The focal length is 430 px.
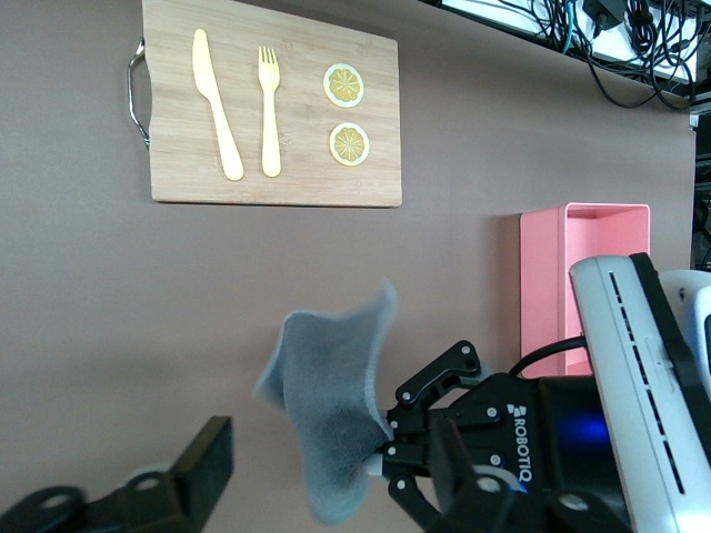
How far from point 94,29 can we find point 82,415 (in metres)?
0.425

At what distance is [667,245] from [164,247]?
3.748ft

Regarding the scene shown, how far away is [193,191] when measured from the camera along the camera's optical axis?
1.679ft

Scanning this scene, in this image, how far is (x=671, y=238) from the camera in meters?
1.074

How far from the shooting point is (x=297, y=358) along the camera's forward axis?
9.09 inches

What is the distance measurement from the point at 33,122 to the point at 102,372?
0.276 metres

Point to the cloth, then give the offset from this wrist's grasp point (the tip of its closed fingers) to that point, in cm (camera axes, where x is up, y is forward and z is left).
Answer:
(328, 411), offset (-0.9, 5.3, 0.5)

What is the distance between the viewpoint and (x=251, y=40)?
1.760 ft

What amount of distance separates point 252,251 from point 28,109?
0.902ft

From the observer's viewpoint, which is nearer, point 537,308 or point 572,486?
point 572,486

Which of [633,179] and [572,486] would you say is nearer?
[572,486]

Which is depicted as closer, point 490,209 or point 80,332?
point 80,332

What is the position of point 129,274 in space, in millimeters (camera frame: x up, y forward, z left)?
(-4, 492, 264)

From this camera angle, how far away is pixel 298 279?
594mm

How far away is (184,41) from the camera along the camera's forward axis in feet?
1.635

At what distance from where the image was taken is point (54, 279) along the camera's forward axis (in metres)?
0.457

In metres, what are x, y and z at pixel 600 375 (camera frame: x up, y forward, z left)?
(-0.046, 0.189, -0.107)

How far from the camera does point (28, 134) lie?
441 millimetres
